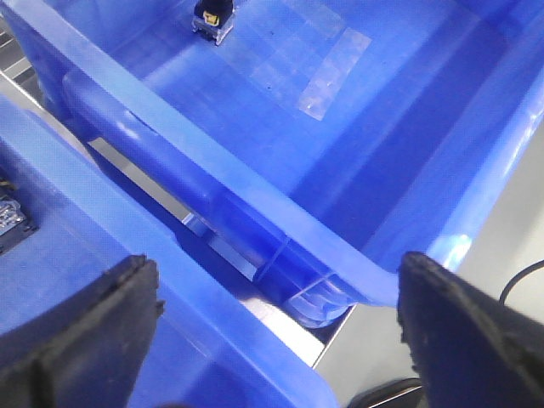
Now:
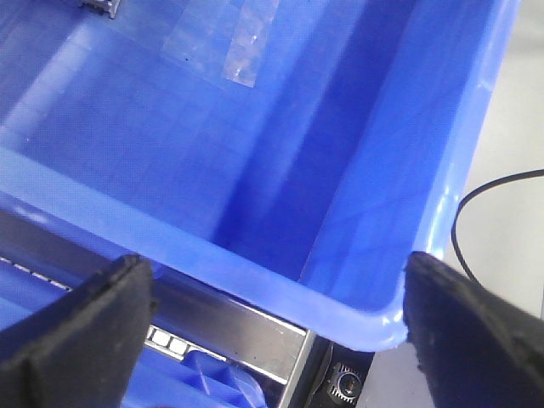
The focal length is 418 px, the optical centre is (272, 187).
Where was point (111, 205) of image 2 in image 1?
[192, 128]
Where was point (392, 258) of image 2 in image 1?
[422, 244]
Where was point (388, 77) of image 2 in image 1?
[447, 138]
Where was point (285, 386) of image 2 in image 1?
hidden
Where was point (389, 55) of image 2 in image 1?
[452, 120]
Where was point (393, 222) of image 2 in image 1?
[430, 221]
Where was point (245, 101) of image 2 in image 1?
[311, 130]
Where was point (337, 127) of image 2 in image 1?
[392, 169]
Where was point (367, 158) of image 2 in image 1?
[415, 195]
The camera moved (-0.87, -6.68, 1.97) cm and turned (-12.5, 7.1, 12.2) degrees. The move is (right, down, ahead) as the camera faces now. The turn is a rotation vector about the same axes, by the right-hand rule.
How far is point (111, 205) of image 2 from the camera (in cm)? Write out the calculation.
Same point in image 1: (192, 128)
Lens distortion: small
Corrected for the turn = (192, 128) rotated by (12.5, -7.1, -12.2) degrees = (109, 53)
Disparity in y = 53 - 205 = -152 px
Pixels from centre = 53 - 187 = -134 px
Depth = (focal length * move down - pixels from centre * move ahead) / disparity = (418 * (-6.68) - (-134) * 1.97) / (-152) = (-2792.24 - (-263.98)) / (-152) = -2528.26 / (-152) = 16.6 cm
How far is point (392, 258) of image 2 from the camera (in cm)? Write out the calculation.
Same point in image 1: (422, 244)
Lens distortion: small
Corrected for the turn = (422, 244) rotated by (12.5, -7.1, -12.2) degrees = (365, 126)
Disparity in y = 126 - 258 = -132 px
Pixels from centre = 126 - 187 = -61 px
Depth = (focal length * move down - pixels from centre * move ahead) / disparity = (418 * (-6.68) - (-61) * 1.97) / (-132) = (-2792.24 - (-120.17)) / (-132) = -2672.07 / (-132) = 20.2 cm
